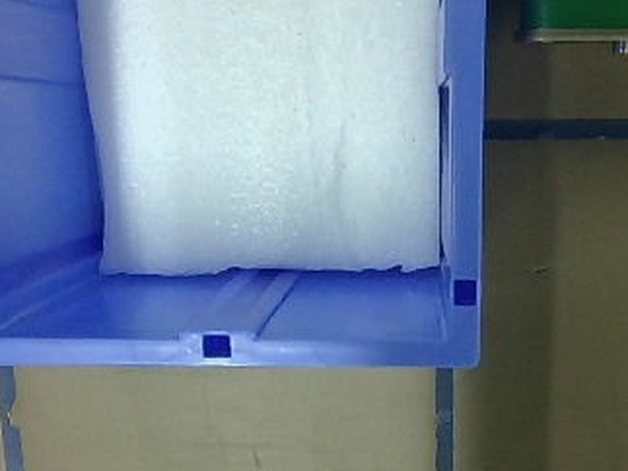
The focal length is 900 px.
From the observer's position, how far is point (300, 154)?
1.456ft

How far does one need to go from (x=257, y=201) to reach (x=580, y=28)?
171 millimetres

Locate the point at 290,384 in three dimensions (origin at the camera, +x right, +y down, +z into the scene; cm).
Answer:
(-1.3, 8.1, 49.4)

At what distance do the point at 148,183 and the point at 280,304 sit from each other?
100 millimetres

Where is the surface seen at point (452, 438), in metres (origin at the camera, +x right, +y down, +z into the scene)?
(0.076, 0.112, 0.488)

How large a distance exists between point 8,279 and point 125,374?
13.6 cm

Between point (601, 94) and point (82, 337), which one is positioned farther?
point (601, 94)

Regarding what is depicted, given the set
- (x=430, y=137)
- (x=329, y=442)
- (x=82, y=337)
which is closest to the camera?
(x=82, y=337)

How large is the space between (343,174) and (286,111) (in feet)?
0.129

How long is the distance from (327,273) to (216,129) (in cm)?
8.7

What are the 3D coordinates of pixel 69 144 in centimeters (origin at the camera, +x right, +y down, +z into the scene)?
(-11.2, -4.1, 44.0)

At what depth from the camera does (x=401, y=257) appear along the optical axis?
445mm

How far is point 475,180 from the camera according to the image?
13.04 inches

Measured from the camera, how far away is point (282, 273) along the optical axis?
1.482ft

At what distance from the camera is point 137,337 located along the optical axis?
0.357 m

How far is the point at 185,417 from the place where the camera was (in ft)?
1.649

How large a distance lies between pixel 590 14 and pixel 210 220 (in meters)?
0.201

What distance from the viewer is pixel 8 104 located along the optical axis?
388 mm

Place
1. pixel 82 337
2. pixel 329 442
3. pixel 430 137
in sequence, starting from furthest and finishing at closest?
pixel 329 442, pixel 430 137, pixel 82 337

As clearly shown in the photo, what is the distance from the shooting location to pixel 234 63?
1.449 ft

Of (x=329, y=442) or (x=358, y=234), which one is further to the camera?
(x=329, y=442)

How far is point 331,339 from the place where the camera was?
344mm

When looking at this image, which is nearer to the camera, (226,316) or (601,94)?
(226,316)
